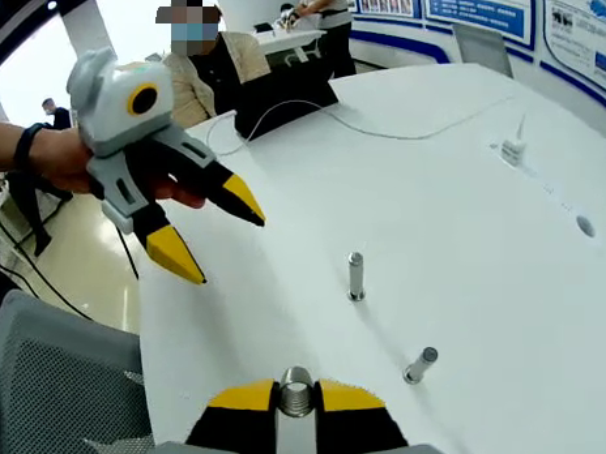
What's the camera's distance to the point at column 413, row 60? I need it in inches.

93

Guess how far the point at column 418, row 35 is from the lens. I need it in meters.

2.10

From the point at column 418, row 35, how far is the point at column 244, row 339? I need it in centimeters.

304

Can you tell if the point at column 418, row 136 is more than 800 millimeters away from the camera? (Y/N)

N

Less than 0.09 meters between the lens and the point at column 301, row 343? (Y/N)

N

